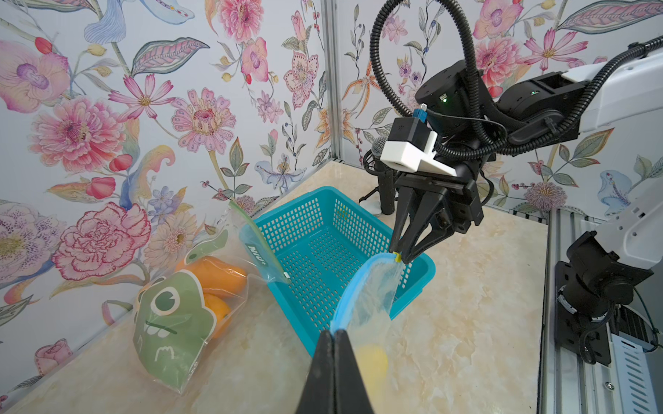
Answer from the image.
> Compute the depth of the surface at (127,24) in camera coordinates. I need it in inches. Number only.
16.9
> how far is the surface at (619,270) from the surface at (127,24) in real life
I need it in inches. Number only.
34.5
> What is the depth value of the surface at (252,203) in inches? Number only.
30.1
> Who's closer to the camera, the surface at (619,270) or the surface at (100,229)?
surface at (619,270)
